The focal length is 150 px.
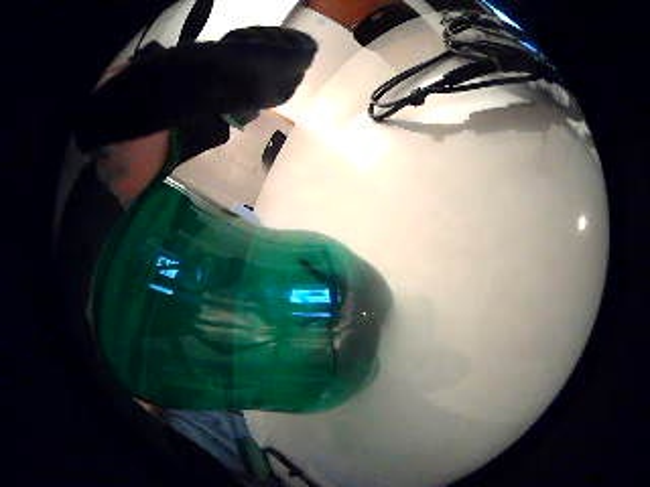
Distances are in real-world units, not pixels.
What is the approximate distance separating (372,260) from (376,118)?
113 millimetres

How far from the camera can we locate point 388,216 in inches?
2.72

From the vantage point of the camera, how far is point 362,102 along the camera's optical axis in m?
0.140

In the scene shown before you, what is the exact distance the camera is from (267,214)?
0.301 m

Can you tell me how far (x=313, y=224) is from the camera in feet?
0.417

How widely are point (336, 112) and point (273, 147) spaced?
1467 millimetres

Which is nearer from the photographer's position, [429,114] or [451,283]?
[451,283]

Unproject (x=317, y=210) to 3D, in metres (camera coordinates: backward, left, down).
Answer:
(-0.131, 0.010, -0.021)

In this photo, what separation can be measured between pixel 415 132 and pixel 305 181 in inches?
5.43

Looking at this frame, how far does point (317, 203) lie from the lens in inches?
5.30

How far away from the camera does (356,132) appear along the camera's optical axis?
0.124 meters

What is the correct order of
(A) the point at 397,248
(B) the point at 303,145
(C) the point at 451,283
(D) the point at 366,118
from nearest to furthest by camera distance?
(C) the point at 451,283 → (A) the point at 397,248 → (D) the point at 366,118 → (B) the point at 303,145

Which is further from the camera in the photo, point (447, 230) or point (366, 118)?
point (366, 118)

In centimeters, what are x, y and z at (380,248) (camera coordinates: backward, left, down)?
(-6.7, -2.3, 0.6)

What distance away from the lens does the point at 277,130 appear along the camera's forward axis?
1.299 meters

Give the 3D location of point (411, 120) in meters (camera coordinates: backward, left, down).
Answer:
(-0.074, -0.051, -0.071)

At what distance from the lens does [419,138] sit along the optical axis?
66 mm

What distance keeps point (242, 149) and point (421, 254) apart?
1.642 m

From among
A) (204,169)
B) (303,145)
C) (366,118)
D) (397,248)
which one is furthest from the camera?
(204,169)

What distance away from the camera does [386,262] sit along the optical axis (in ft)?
0.204

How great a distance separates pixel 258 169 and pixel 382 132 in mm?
1582

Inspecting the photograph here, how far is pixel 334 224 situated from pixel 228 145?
5.205 ft

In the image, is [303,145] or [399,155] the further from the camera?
[303,145]
